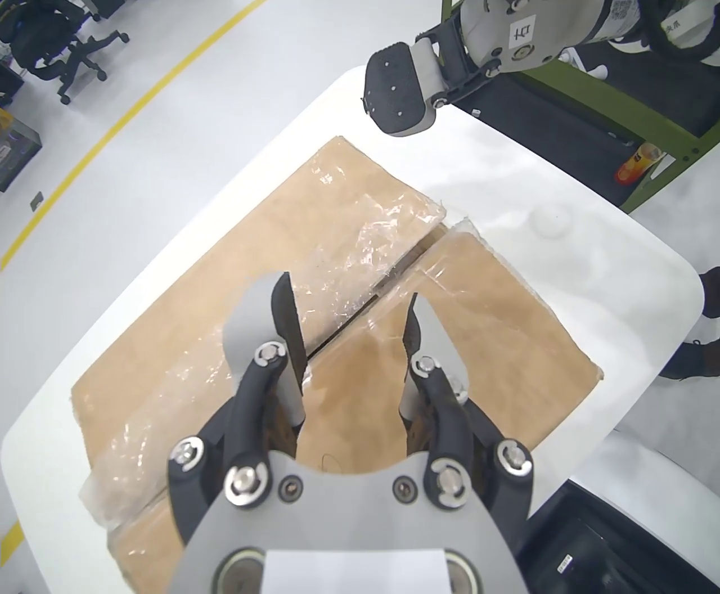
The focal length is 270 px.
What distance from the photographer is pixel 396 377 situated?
155mm

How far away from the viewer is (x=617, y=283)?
29.1 centimetres

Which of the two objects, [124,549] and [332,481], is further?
[124,549]

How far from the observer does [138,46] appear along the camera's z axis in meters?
1.72

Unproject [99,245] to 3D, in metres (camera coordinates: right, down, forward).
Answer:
(-1.304, -0.283, 1.324)

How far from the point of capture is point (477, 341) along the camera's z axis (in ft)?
0.49

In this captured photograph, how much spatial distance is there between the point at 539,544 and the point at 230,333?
81.8cm

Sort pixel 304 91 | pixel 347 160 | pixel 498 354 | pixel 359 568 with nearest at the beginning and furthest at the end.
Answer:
1. pixel 359 568
2. pixel 498 354
3. pixel 347 160
4. pixel 304 91

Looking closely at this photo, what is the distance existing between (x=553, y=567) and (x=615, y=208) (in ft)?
2.35

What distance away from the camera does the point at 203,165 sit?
1.30 m

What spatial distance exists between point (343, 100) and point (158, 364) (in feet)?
1.49

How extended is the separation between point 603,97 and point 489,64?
2.205 feet

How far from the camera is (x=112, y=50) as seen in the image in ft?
5.89

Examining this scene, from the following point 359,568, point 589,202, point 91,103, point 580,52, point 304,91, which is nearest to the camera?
point 359,568

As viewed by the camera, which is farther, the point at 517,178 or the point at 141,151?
the point at 141,151

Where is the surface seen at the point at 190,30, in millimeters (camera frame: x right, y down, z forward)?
(-1073, -1804, 1635)

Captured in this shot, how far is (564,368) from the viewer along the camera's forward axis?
14.0 centimetres

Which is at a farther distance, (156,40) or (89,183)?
(156,40)

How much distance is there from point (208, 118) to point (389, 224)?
170.8 centimetres

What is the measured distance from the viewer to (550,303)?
0.30 m

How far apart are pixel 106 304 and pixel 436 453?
1661mm

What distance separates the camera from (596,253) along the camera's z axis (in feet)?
0.99

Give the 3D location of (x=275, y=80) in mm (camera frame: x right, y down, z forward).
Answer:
(-392, -1148, 1349)
